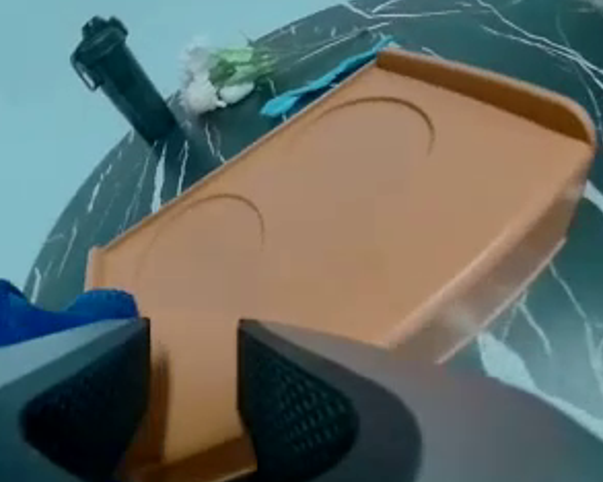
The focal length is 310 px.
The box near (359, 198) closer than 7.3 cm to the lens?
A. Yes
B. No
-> B. No
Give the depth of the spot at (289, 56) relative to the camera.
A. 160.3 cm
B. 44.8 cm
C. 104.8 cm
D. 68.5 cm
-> B. 44.8 cm
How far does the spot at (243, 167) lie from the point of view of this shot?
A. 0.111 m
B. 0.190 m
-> B. 0.190 m
